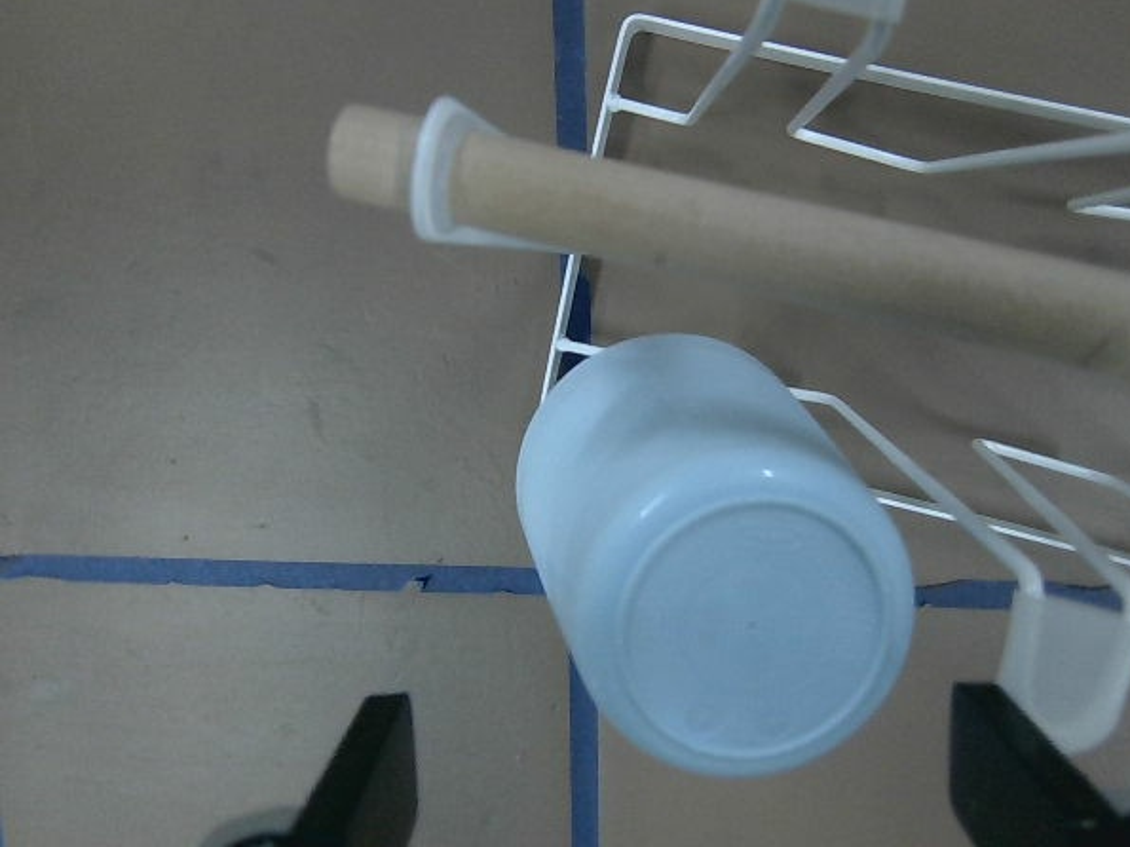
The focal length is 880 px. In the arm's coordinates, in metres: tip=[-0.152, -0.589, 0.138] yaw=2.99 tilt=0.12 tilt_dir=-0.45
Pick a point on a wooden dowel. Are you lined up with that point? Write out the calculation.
Wooden dowel: pixel (760, 221)
Spot straight below the gripper: (678, 715)
Error right in the picture ≈ 0.013 m
Error up in the picture ≈ 0.084 m
Picture right, in the arm's axes = (cos(yaw), sin(yaw)) = (cos(2.99), sin(2.99)) = (-0.989, 0.151)
Picture up, in the arm's axes = (-sin(yaw), cos(yaw)) = (-0.151, -0.989)
Move = error right × picture right + error up × picture up = 0.013 × (-0.989, 0.151) + 0.084 × (-0.151, -0.989) = (-0.026, -0.081) m
Target = tip + move = (-0.152, -0.589) + (-0.026, -0.081) = (-0.178, -0.670) m
Distance to move = √((-0.026)² + (-0.081)²) = 0.085 m
Lined up (within 0.02 m)? 0.085 ≥ 0.02, so no
